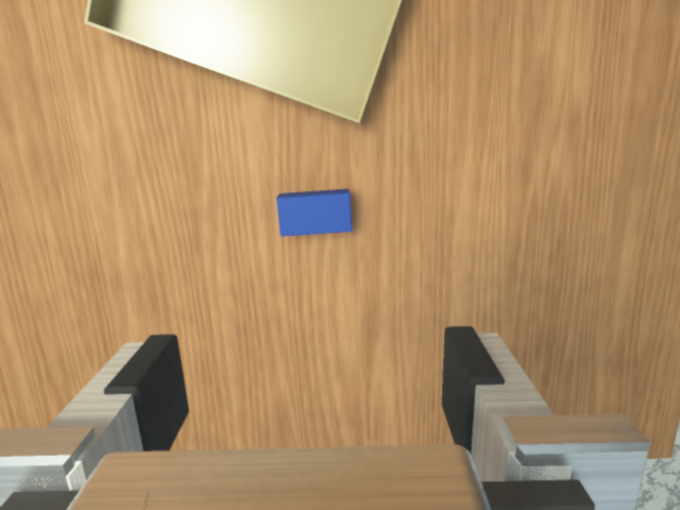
To line up on the point at x=69, y=18, the camera view shows the gripper should go up.
To reach the point at x=69, y=18, the hand has to go left.
To line up with the point at x=88, y=54, the gripper must shift left.
The gripper's remaining advance to be level with the block at pixel x=315, y=211 is twenty-nine centimetres.
To reach the point at x=35, y=191, the hand has to go left.
